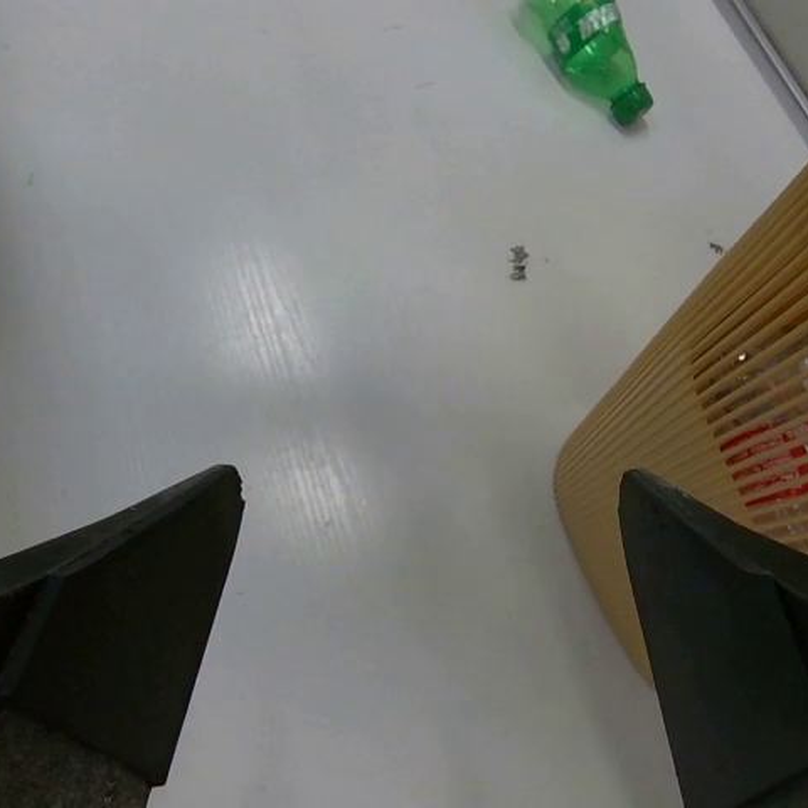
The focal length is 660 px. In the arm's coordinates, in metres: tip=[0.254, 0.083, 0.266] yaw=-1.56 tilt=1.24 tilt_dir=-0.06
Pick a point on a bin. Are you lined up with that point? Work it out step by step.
Bin: at (802, 396)
Where the gripper would land if lowered vertically: (355, 584)
Offset right in the image ≈ 0.110 m
Offset up in the image ≈ 0.033 m
Image right, in the arm's axes = (cos(yaw), sin(yaw)) = (cos(-1.56), sin(-1.56)) = (0.011, -1.000)
Image up, in the arm's axes = (-sin(yaw), cos(yaw)) = (1.000, 0.011)
Move = offset right * image right + offset up * image up = 0.110 * (0.011, -1.000) + 0.033 * (1.000, 0.011) = (0.034, -0.110) m
Target = tip + move = (0.254, 0.083) + (0.034, -0.110) = (0.288, -0.027) m
Distance to move = sqrt(0.034^2 + (-0.110)^2) = 0.115 m
Lined up (within 0.02 m)? 0.115 >= 0.02, so no
